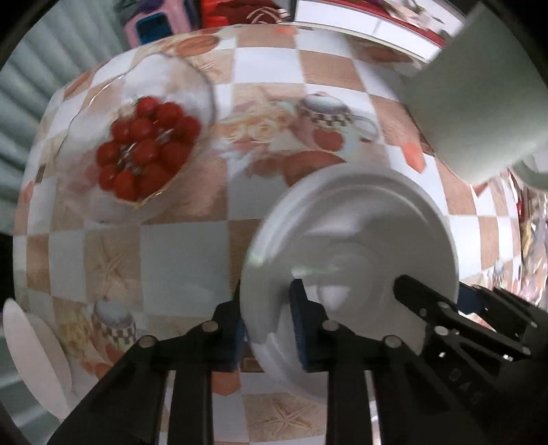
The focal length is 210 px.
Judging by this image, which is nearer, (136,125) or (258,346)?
(258,346)

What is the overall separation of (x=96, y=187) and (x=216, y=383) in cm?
18.8

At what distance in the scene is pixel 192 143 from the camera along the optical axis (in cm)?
13.7

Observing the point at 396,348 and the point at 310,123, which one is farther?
the point at 310,123

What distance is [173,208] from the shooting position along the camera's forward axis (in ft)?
0.493

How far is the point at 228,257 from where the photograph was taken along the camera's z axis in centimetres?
14.8

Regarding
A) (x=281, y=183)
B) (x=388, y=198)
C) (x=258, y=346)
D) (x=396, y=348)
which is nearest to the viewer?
(x=396, y=348)

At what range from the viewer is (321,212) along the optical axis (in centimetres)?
12.6

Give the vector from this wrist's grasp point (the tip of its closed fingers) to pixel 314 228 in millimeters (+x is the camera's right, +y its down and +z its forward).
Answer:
(30, -37, 4)

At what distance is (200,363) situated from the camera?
0.190 ft

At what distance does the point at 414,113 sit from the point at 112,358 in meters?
0.402

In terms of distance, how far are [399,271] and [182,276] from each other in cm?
16.2

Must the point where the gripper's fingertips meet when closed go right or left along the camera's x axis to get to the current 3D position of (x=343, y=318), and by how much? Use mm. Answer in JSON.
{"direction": "right", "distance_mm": 55}

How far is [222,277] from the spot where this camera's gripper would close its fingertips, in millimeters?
37

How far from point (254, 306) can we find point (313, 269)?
0.201ft

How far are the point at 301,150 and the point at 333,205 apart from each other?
0.063 meters

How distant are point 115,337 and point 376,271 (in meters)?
0.228

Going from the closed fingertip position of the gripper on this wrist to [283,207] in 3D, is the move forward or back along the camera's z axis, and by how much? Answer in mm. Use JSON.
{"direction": "back", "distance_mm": 27}

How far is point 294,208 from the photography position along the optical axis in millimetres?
105

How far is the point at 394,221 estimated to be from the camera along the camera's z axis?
5.06 inches

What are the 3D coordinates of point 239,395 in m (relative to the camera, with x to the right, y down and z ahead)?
(-0.024, 0.133, 0.134)

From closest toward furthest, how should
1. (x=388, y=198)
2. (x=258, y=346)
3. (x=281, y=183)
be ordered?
(x=258, y=346) < (x=388, y=198) < (x=281, y=183)

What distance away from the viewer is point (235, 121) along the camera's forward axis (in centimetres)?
16.2

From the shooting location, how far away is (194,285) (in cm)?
14.4

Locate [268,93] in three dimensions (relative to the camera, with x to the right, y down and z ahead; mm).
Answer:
(0, -131, 167)

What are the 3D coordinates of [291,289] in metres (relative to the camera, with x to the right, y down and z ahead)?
(0.012, 0.030, 0.110)

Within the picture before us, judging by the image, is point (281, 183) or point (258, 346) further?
point (281, 183)
